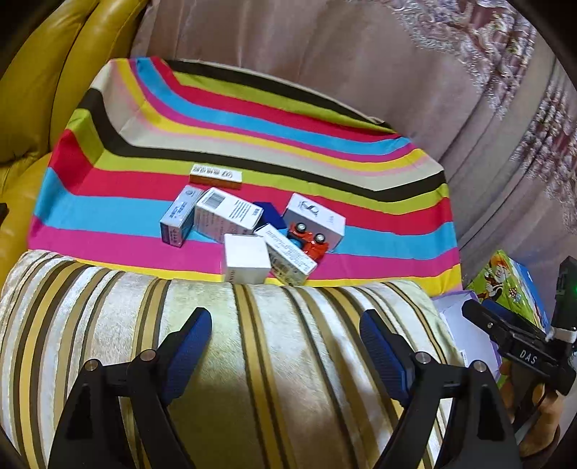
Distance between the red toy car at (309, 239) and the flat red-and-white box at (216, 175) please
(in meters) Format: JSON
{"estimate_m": 0.166}
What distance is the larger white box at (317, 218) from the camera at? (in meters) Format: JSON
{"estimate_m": 0.280}
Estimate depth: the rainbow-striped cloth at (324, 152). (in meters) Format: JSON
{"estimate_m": 0.557}
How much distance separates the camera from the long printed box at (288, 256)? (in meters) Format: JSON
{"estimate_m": 0.223}
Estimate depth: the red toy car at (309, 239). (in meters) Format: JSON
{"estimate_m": 0.254}
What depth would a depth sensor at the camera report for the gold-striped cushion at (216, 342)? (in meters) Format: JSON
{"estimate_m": 0.117}
